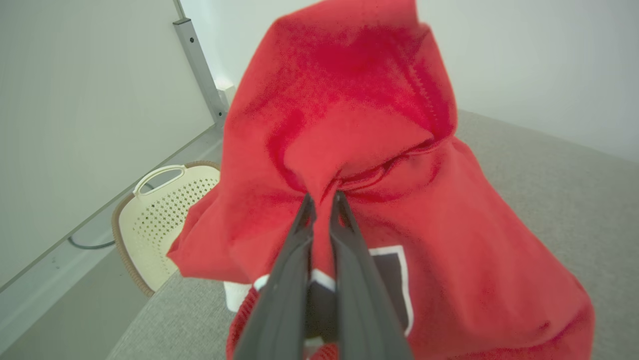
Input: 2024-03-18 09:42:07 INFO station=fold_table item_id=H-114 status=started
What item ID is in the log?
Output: The item ID in the log is H-114.
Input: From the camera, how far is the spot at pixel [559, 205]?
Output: Looks like 20.8 centimeters.
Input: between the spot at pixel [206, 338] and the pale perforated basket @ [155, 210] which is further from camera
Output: the pale perforated basket @ [155, 210]
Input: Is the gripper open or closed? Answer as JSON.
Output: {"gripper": "closed"}
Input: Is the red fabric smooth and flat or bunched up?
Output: The red fabric is bunched up.
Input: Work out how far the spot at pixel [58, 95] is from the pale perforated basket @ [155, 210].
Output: Best guess: 29.5 centimeters.
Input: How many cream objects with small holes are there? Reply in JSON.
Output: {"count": 1}
